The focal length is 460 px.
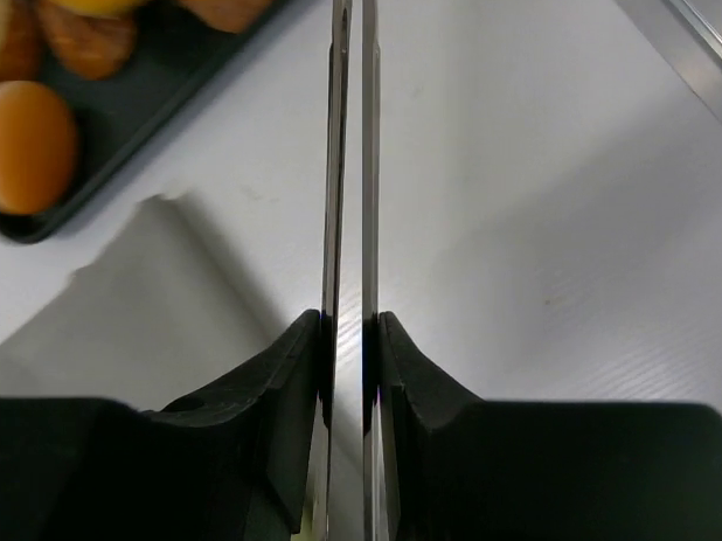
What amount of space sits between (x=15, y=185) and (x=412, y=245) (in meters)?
0.253

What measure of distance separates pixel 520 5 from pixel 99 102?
0.278 meters

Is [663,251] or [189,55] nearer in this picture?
[663,251]

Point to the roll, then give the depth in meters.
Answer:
[27,146], 0.289 meters

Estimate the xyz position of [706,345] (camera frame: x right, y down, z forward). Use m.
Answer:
(0.181, 0.039, 0.236)

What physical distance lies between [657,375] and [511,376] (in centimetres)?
7.5

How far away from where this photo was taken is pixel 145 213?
27.7cm

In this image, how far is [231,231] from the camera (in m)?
0.294

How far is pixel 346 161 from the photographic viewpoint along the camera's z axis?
276 millimetres

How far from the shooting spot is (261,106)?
288 mm

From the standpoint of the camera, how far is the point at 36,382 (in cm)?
31.4

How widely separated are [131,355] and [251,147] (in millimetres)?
154

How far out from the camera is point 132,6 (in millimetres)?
266

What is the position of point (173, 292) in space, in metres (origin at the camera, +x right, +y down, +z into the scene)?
(-0.114, 0.013, 0.280)

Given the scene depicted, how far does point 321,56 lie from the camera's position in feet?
0.913

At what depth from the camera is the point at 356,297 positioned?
0.907 ft

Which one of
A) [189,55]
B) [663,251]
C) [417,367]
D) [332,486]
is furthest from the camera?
[189,55]

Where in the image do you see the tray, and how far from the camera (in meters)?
(157, 81), 0.302 meters

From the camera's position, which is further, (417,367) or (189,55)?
(189,55)
